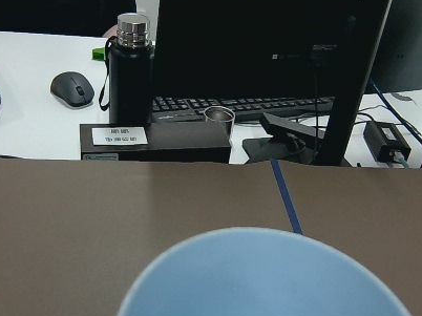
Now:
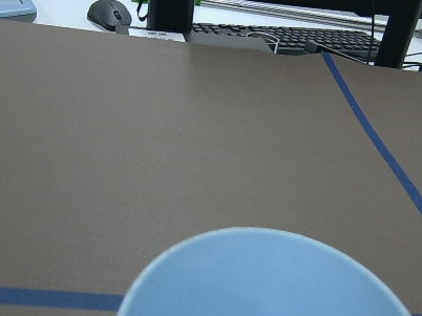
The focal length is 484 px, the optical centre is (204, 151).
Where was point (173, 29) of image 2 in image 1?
[135, 123]
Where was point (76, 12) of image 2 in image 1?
[39, 85]
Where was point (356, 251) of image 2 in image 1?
out of view
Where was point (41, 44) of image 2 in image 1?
[12, 188]
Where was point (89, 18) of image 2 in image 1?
[52, 92]
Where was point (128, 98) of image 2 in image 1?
[97, 255]
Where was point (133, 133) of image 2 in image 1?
[104, 306]
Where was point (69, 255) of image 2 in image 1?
out of view
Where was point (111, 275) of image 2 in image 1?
out of view
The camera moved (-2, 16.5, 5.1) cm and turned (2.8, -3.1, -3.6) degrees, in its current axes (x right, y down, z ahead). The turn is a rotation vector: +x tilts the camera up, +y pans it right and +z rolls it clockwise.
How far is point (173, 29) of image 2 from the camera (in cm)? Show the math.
Same point in image 1: (135, 123)
Lens distortion: small
Corrected for the turn = (135, 123) rotated by (-2.8, 3.1, 3.6) degrees = (163, 143)
Parallax in y = 143 − 29 = 114 px
Pixels from centre = 143 − 151 = -8 px
Depth = (focal length × move down − pixels from centre × move ahead) / parallax = (484 × 16.5 − (-8) × 5.1) / 114 = (7986 − (-40.8)) / 114 = 8026.8 / 114 = 70.4 cm
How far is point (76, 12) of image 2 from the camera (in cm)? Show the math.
Same point in image 1: (39, 85)
Lens distortion: small
Corrected for the turn = (39, 85) rotated by (-2.8, 3.1, 3.6) degrees = (72, 101)
Parallax in y = 101 − 12 = 89 px
Pixels from centre = 101 − 151 = -50 px
Depth = (focal length × move down − pixels from centre × move ahead) / parallax = (484 × 16.5 − (-50) × 5.1) / 89 = (7986 − (-255)) / 89 = 8241 / 89 = 92.6 cm
